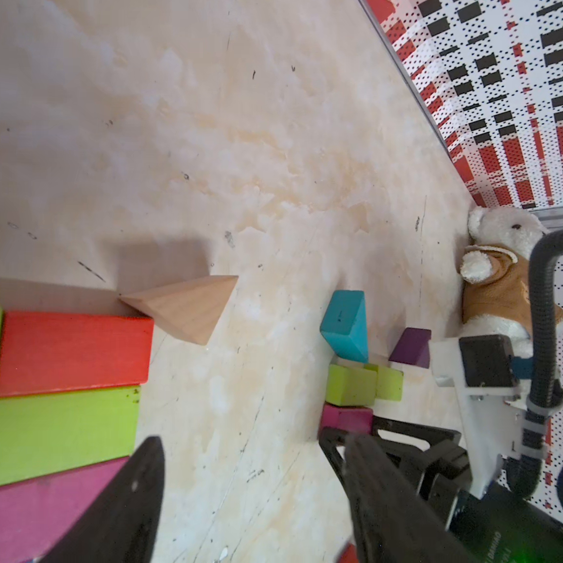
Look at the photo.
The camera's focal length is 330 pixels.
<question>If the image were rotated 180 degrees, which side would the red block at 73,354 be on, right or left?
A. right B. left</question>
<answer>A.</answer>
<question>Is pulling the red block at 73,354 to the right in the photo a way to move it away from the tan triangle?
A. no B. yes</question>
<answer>A.</answer>
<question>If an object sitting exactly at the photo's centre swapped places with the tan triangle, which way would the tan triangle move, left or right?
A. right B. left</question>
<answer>A.</answer>
